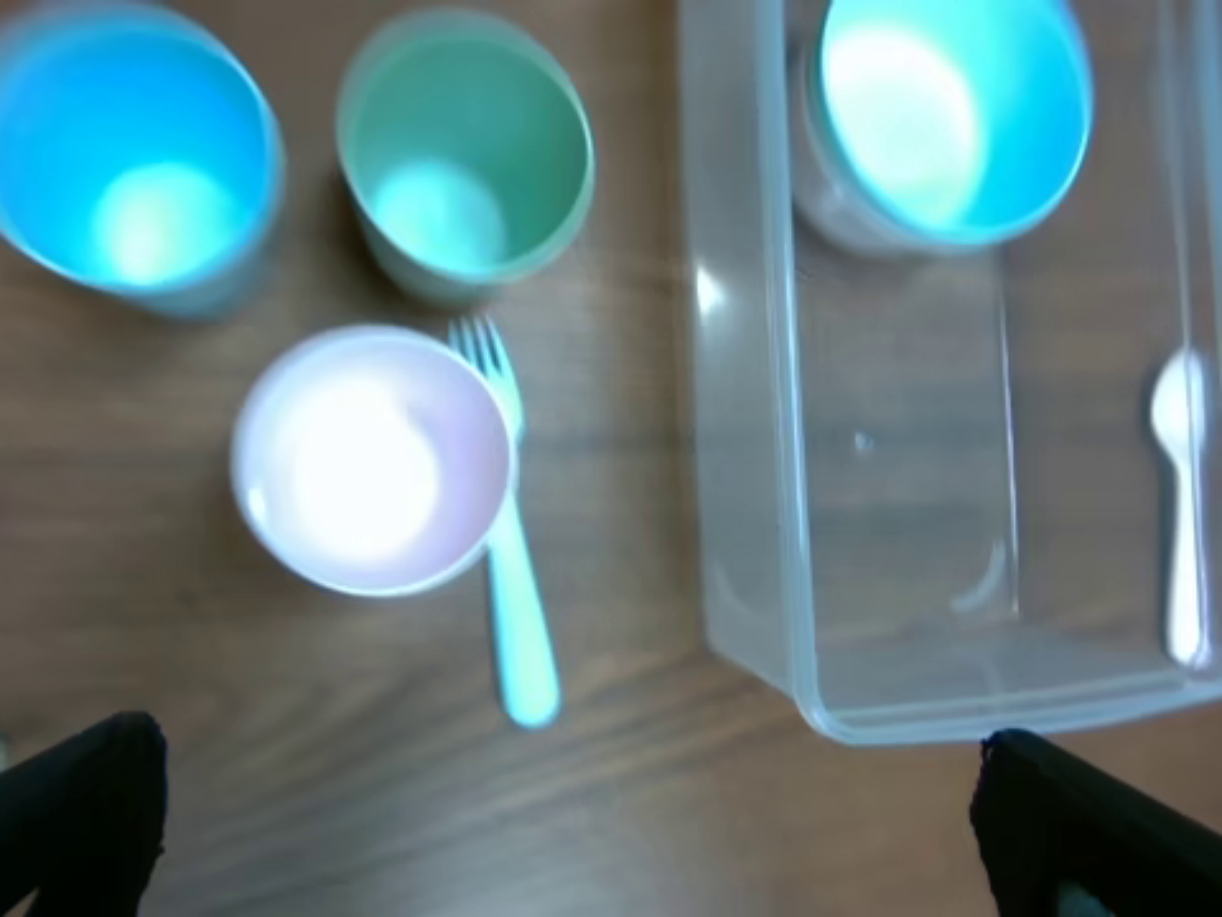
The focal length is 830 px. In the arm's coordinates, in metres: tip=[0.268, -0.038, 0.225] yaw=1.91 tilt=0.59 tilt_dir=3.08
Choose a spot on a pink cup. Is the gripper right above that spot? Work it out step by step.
Pink cup: pixel (375, 462)
Spot straight below the gripper: (414, 597)
Offset right in the picture ≈ -0.016 m
Offset up in the picture ≈ 0.050 m
Picture right, in the arm's axes = (cos(yaw), sin(yaw)) = (cos(1.91), sin(1.91)) = (-0.333, 0.943)
Picture up, in the arm's axes = (-sin(yaw), cos(yaw)) = (-0.943, -0.333)
Move = offset right × picture right + offset up × picture up = -0.016 × (-0.333, 0.943) + 0.050 × (-0.943, -0.333) = (-0.042, -0.032) m
Goal = tip + move = (0.268, -0.038) + (-0.042, -0.032) = (0.226, -0.070) m
Distance to move = √((-0.042)² + (-0.032)²) = 0.053 m
Lined up (within 0.02 m)? 0.053 ≥ 0.02, so no
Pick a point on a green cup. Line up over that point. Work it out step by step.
Green cup: pixel (464, 136)
Spot straight below the gripper: (414, 597)
Offset right in the picture ≈ 0.011 m
Offset up in the picture ≈ 0.170 m
Picture right, in the arm's axes = (cos(yaw), sin(yaw)) = (cos(1.91), sin(1.91)) = (-0.333, 0.943)
Picture up, in the arm's axes = (-sin(yaw), cos(yaw)) = (-0.943, -0.333)
Move = offset right × picture right + offset up × picture up = 0.011 × (-0.333, 0.943) + 0.170 × (-0.943, -0.333) = (-0.164, -0.046) m
Goal = tip + move = (0.268, -0.038) + (-0.164, -0.046) = (0.104, -0.084) m
Distance to move = √((-0.164)² + (-0.046)²) = 0.170 m
Lined up before moving (within 0.02 m)? 0.170 ≥ 0.02, so no
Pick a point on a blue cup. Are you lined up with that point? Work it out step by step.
Blue cup: pixel (115, 123)
Spot straight below the gripper: (414, 597)
Offset right in the picture ≈ -0.100 m
Offset up in the picture ≈ 0.151 m
Picture right, in the arm's axes = (cos(yaw), sin(yaw)) = (cos(1.91), sin(1.91)) = (-0.333, 0.943)
Picture up, in the arm's axes = (-sin(yaw), cos(yaw)) = (-0.943, -0.333)
Move = offset right × picture right + offset up × picture up = -0.100 × (-0.333, 0.943) + 0.151 × (-0.943, -0.333) = (-0.109, -0.145) m
Goal = tip + move = (0.268, -0.038) + (-0.109, -0.145) = (0.159, -0.183) m
Distance to move = √((-0.109)² + (-0.145)²) = 0.181 m
Lined up (within 0.02 m)? 0.181 ≥ 0.02, so no
